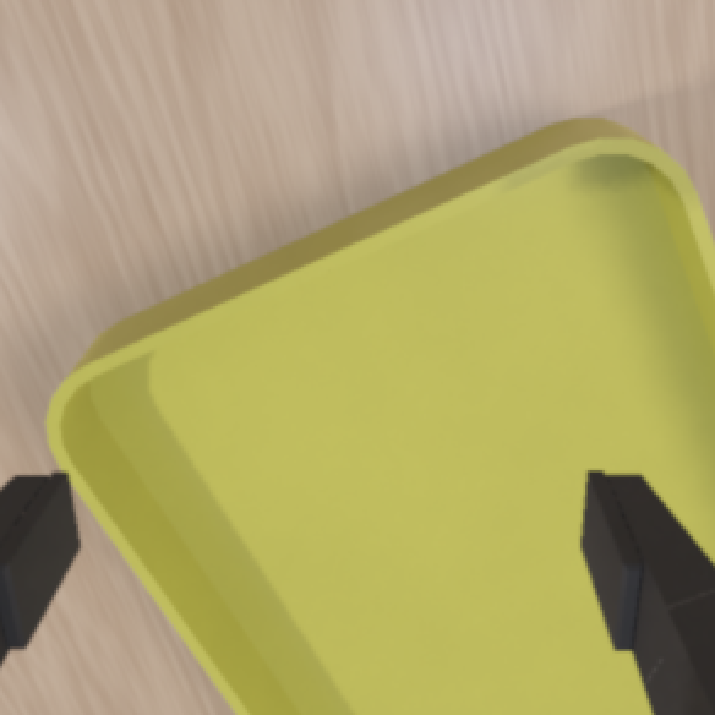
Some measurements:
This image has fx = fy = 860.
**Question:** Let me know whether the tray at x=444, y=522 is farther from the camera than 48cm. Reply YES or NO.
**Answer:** NO

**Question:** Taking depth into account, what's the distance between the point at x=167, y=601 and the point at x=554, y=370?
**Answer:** Roughly 12.1cm

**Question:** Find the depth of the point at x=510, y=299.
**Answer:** Roughly 22.1cm

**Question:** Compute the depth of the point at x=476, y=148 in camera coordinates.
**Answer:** Roughly 20.7cm

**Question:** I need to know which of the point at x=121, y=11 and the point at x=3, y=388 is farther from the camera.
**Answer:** The point at x=3, y=388

